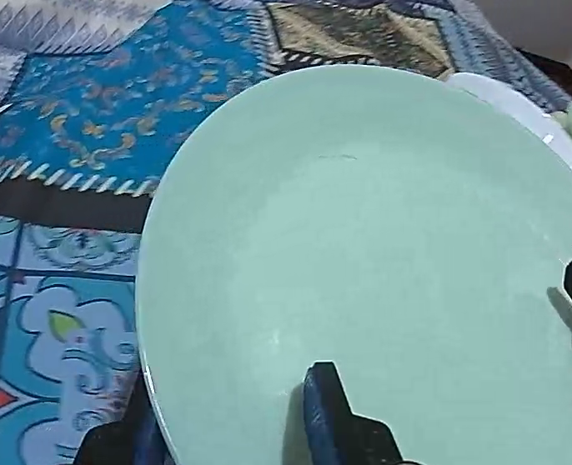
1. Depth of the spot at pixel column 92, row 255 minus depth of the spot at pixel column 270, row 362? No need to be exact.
Depth difference is 113mm.
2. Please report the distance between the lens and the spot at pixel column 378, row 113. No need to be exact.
It's roughly 163mm from the lens.
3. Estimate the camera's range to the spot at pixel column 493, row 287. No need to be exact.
The camera is 155mm from the spot at pixel column 493, row 287.
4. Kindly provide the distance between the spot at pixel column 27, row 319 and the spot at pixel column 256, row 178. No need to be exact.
Around 131mm, point to point.
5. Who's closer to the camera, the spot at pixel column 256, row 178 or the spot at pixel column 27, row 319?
Looks like the spot at pixel column 256, row 178.
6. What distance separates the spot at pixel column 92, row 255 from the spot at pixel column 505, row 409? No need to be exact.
Estimated: 191mm.
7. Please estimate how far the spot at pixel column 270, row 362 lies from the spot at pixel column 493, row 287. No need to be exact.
Roughly 80mm in a straight line.
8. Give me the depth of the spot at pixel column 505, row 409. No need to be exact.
Approximately 135mm.
